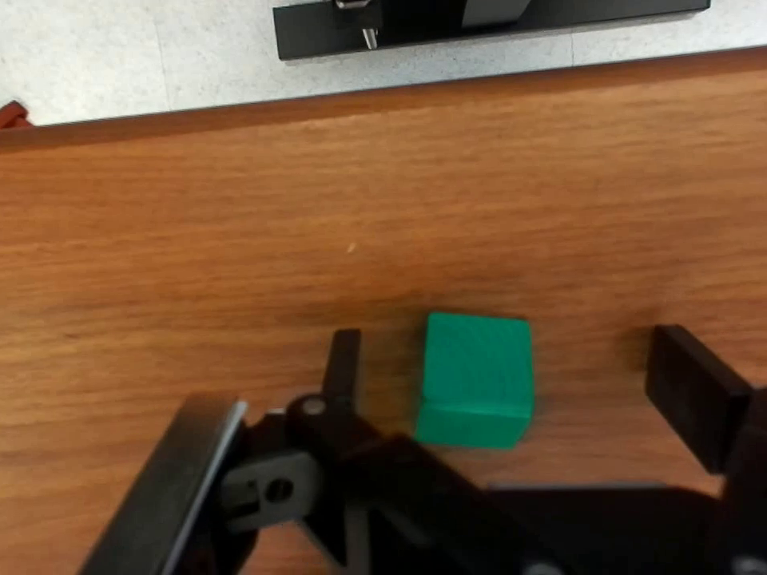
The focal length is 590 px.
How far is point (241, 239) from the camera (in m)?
0.16
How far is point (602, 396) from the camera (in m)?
0.17
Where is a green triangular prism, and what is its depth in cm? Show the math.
Location: (476, 375)
Edge pixels: (472, 447), (483, 316)
Span in the image = √((483 - 472)² + (447 - 316)²) = 131 px
Actual span ≈ 3.5 cm
Distance = focal length · actual span / span in the image = 590 · 3.5 / 131 = 15.8 cm
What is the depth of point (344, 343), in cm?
14.4
